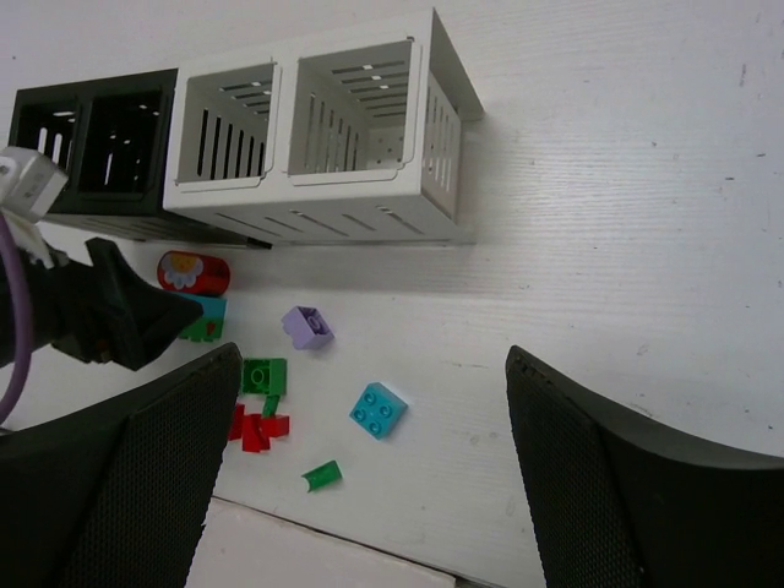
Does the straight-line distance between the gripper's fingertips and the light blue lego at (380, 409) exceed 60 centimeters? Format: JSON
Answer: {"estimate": false}
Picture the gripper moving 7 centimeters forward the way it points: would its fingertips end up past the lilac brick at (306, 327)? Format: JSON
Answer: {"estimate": false}
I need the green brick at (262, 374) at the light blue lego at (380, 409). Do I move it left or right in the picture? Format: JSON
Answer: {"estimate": "right"}
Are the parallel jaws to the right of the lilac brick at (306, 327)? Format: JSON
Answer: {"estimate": true}
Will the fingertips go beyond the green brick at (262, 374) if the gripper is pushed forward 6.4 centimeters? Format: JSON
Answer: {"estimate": false}
